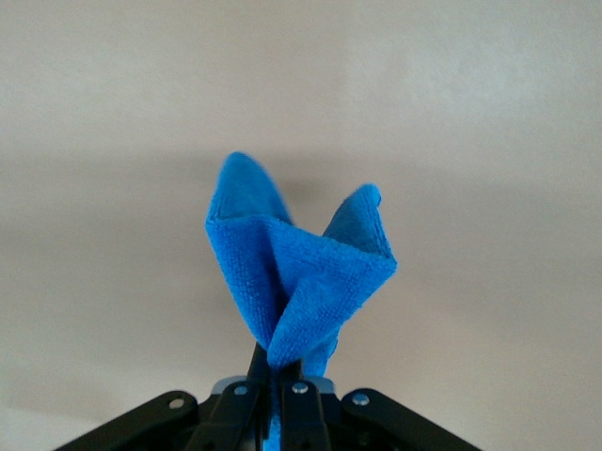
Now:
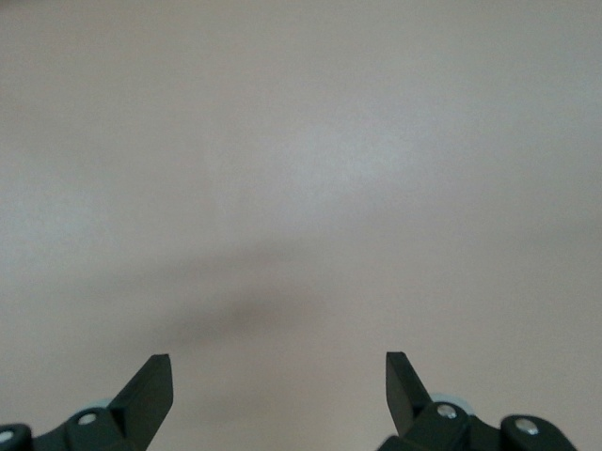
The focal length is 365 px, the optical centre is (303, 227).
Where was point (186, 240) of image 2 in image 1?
[299, 114]
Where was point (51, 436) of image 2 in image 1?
on the gripper
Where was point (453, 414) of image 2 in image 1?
on the gripper
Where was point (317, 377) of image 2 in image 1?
[426, 337]
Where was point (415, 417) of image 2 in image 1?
on the gripper
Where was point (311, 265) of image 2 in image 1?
[469, 190]
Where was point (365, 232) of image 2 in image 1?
[572, 160]
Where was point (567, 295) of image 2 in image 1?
out of view
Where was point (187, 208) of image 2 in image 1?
[311, 66]
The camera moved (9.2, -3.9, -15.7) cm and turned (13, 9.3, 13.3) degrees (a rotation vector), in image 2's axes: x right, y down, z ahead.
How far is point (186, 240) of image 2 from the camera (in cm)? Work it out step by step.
Match in image 1: (299, 114)
Lens distortion: small
Corrected for the turn = (299, 114) rotated by (-13, -9.3, -13.3) degrees = (225, 209)
Parallax in x = 225 − 186 = 39 px
Pixels from centre = 225 − 303 = -78 px
Depth = (focal length × move right − pixels from centre × move ahead) ÷ parallax = (365 × 9.2 − (-78) × (-15.7)) ÷ 39 = (3358 − 1224.6) ÷ 39 = 2133.4 ÷ 39 = 54.7 cm
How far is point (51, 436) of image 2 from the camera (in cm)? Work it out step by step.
Match in image 1: it moves with the camera, so can't triangulate
Depth by eye ≈ 10.4 cm
